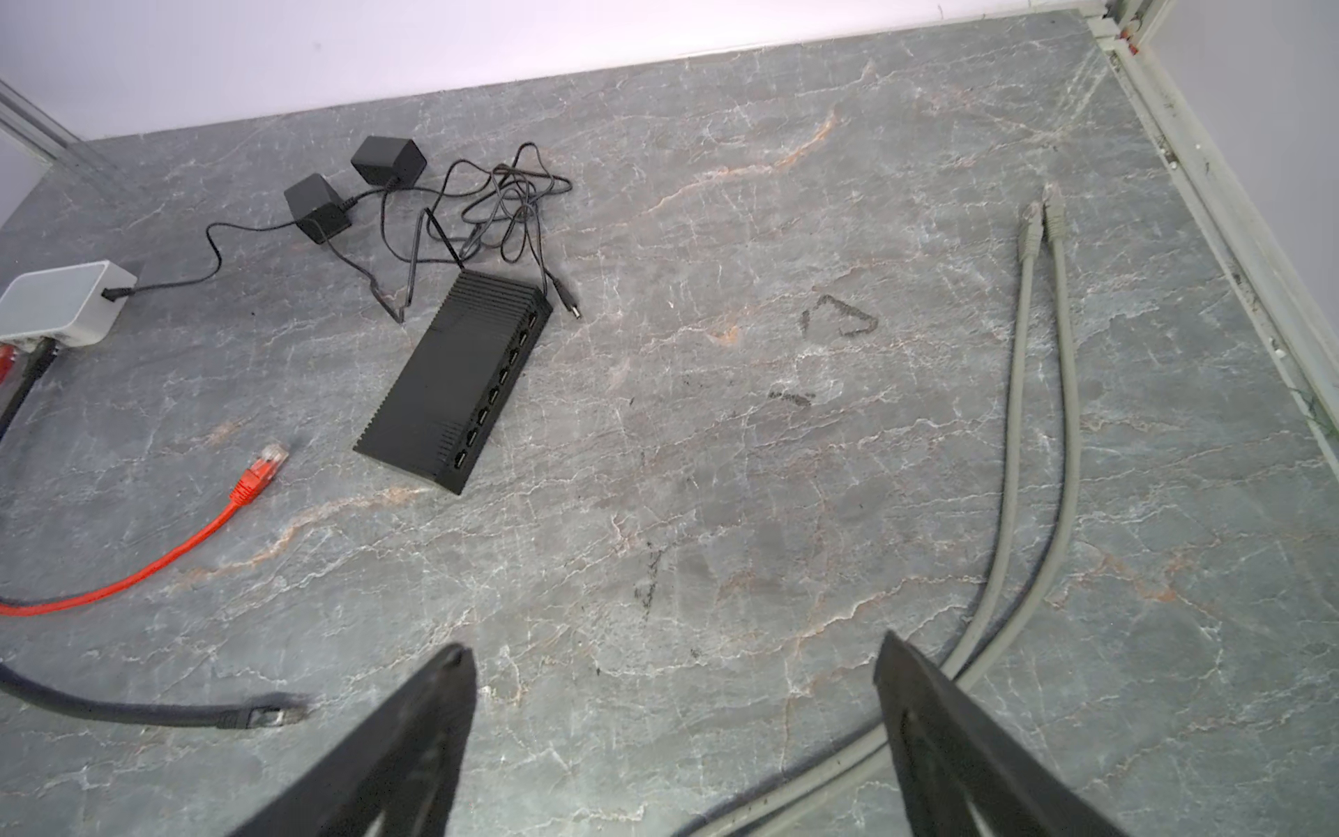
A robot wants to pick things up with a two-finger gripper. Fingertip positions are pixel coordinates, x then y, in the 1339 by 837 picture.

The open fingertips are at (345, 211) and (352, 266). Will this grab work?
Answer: No

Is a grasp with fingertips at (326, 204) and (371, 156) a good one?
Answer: No

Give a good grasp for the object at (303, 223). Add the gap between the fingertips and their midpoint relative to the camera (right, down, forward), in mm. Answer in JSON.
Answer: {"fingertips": [[302, 245], [351, 193]], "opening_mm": 63, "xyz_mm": [-317, -156, 426]}

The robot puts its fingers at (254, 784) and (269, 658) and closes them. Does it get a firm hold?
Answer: Yes

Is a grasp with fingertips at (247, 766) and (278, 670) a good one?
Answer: Yes

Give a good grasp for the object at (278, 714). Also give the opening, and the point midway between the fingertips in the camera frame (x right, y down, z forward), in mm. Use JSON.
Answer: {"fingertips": [[239, 752], [261, 681]], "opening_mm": 31, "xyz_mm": [-238, 164, 262]}

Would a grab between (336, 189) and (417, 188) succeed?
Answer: No

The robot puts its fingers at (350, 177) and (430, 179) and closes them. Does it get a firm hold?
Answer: Yes

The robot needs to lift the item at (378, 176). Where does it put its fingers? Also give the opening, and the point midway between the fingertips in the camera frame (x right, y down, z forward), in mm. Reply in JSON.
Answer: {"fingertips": [[361, 195], [430, 148]], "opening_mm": 75, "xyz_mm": [-263, -203, 440]}

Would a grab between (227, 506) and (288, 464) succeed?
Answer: No

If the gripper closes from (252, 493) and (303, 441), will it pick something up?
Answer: No

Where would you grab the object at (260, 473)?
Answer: [[244, 458], [290, 495]]

